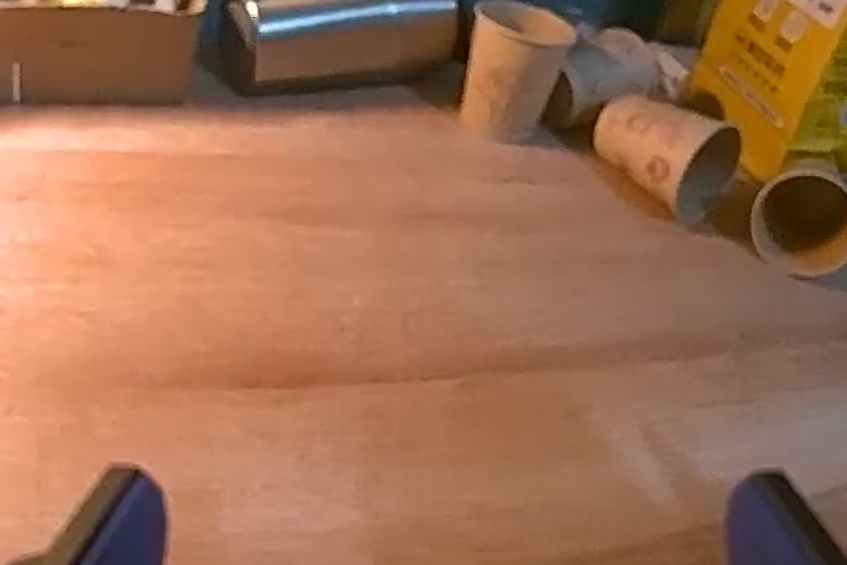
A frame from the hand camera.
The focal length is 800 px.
- the brown paper cup near (679, 153) length (mm): 99
